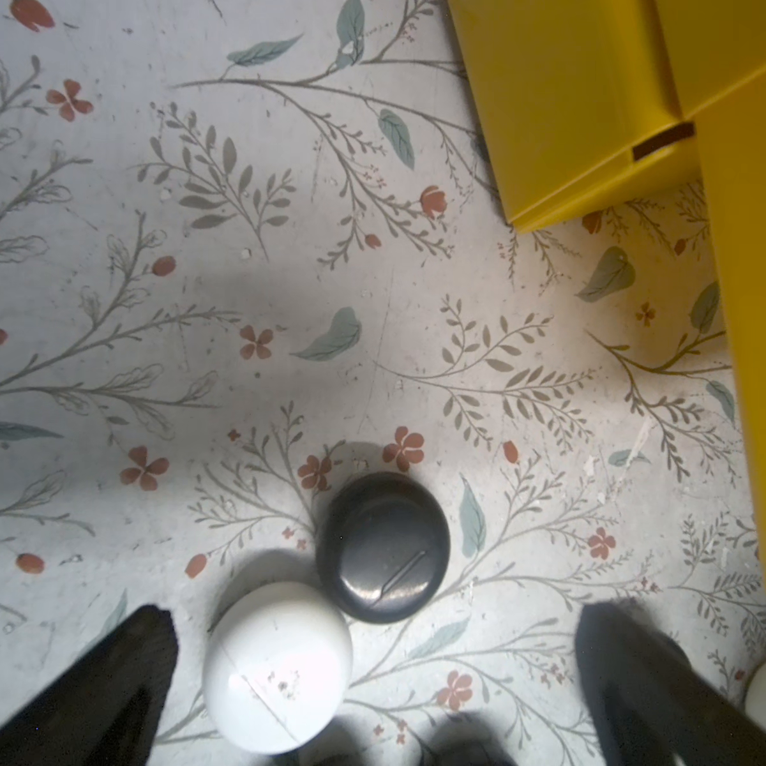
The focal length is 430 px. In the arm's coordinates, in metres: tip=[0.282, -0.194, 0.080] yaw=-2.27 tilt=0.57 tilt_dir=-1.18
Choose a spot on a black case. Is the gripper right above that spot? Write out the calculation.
Black case: pixel (383, 546)
Going straight down, the gripper lands at: (327, 549)
Offset right in the image ~ 0.018 m
Offset up in the image ~ 0.000 m
Image right, in the arm's axes = (cos(yaw), sin(yaw)) = (cos(-2.27), sin(-2.27)) = (-0.644, -0.765)
Image up, in the arm's axes = (-sin(yaw), cos(yaw)) = (0.765, -0.644)
Move = offset right * image right + offset up * image up = 0.018 * (-0.644, -0.765) + 0.000 * (0.765, -0.644) = (-0.012, -0.014) m
Goal = tip + move = (0.282, -0.194) + (-0.012, -0.014) = (0.270, -0.208) m
Distance to move = sqrt((-0.012)**2 + (-0.014)**2) = 0.018 m
Lined up (within 0.02 m)? 0.018 < 0.02, so yes
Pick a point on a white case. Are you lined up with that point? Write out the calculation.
White case: pixel (275, 666)
Going straight down, the gripper lands at: (327, 549)
Offset right in the image ~ -0.018 m
Offset up in the image ~ -0.032 m
Image right, in the arm's axes = (cos(yaw), sin(yaw)) = (cos(-2.27), sin(-2.27)) = (-0.644, -0.765)
Image up, in the arm's axes = (-sin(yaw), cos(yaw)) = (0.765, -0.644)
Move = offset right * image right + offset up * image up = -0.018 * (-0.644, -0.765) + (-0.032) * (0.765, -0.644) = (-0.013, 0.034) m
Goal = tip + move = (0.282, -0.194) + (-0.013, 0.034) = (0.269, -0.160) m
Distance to move = sqrt((-0.013)**2 + 0.034**2) = 0.036 m
Lined up (within 0.02 m)? 0.036 >= 0.02, so no
